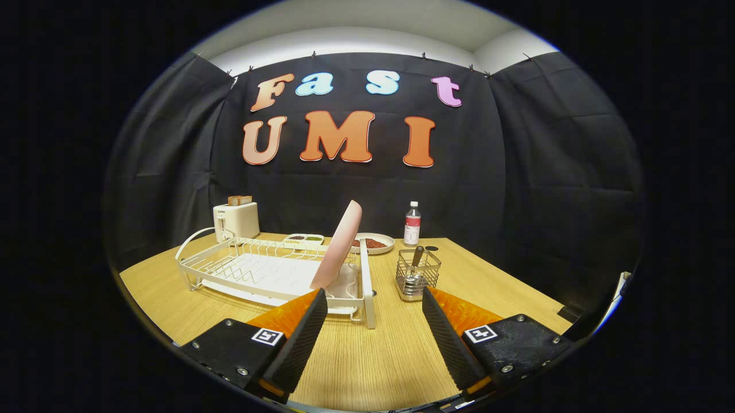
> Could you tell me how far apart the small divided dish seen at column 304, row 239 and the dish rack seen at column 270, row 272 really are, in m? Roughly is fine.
Just about 0.31 m.
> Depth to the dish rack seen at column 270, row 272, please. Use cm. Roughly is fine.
Depth: 40 cm.
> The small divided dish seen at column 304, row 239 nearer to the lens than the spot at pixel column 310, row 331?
No.
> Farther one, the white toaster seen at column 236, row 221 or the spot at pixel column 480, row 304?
The white toaster seen at column 236, row 221 is farther.
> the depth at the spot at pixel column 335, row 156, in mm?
Roughly 824 mm from the viewpoint.
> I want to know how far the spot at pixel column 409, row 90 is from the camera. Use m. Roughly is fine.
Depth: 0.79 m.
